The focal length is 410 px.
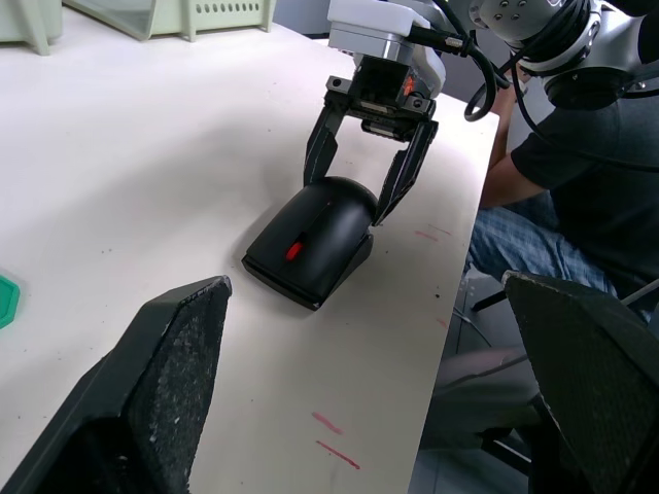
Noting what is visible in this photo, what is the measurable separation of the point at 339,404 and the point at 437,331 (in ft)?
0.28

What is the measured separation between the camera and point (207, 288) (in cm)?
8.9

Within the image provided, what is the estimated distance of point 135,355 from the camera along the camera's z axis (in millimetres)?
63

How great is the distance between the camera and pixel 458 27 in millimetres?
245

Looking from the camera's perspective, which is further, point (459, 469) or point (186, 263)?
point (459, 469)

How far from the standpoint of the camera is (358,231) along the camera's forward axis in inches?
10.42

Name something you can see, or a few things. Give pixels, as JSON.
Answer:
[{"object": "seated person", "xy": [577, 197]}]

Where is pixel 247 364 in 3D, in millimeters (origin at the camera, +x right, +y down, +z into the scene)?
(-40, 55, 195)

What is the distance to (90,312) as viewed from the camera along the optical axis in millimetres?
193

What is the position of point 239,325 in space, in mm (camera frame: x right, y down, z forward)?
(-48, 40, 212)

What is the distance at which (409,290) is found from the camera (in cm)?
27.2

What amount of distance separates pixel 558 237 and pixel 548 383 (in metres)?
0.96

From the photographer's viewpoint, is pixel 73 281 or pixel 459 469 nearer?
pixel 73 281

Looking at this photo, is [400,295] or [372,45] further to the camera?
[400,295]

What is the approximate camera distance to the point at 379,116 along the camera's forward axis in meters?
0.28

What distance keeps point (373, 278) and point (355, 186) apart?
0.213 feet

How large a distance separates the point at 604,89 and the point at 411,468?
12.33 inches

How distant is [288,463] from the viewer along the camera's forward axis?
0.17 metres
